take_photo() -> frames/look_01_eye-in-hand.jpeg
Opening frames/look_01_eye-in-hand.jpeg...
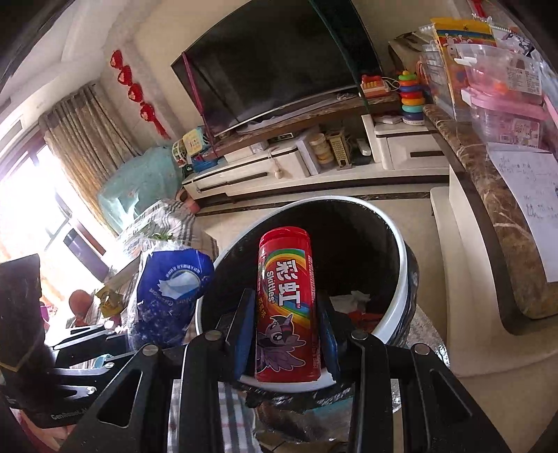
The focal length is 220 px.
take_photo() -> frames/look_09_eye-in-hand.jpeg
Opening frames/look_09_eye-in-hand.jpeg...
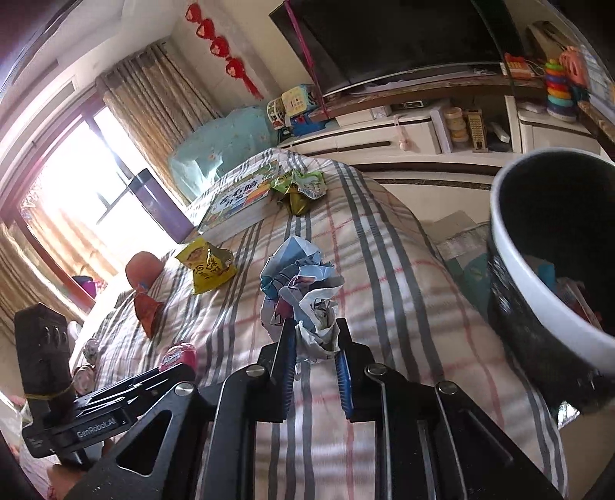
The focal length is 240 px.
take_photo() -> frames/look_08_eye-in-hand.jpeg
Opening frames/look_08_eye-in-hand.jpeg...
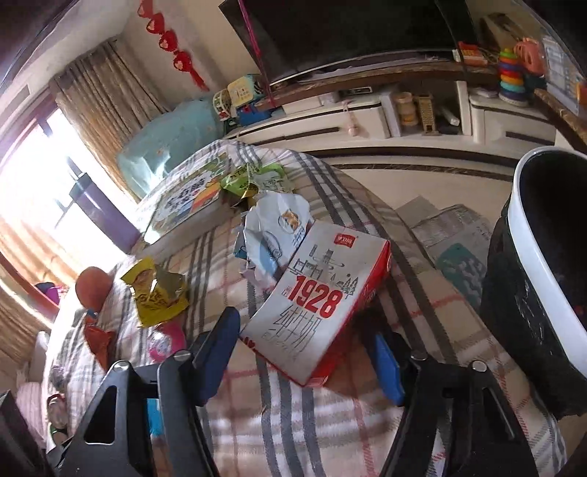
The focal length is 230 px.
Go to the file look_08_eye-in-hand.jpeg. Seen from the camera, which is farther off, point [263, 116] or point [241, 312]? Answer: point [263, 116]
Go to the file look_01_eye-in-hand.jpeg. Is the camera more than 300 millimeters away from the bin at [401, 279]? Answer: No
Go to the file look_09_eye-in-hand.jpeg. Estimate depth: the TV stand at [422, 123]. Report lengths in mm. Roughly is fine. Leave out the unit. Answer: 831
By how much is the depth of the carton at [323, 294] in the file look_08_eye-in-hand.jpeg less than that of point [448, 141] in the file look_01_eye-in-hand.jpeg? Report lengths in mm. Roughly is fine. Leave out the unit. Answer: 224
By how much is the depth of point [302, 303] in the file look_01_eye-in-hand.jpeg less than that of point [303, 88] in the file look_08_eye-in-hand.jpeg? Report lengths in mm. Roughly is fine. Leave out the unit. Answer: 835
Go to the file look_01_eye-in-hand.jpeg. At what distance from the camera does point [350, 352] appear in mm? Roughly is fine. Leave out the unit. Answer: 71
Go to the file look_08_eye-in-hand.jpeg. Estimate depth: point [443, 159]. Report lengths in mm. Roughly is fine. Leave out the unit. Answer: 831
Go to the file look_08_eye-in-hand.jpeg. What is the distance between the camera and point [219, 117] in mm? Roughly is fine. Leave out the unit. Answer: 1391
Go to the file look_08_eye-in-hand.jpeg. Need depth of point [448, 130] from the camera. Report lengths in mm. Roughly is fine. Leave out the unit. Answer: 760
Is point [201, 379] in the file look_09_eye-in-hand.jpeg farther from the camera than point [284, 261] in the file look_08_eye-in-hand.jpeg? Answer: Yes
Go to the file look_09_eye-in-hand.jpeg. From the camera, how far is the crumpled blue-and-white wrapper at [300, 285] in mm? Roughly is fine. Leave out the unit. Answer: 121
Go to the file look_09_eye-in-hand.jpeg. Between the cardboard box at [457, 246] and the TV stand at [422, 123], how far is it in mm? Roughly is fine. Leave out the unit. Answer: 720
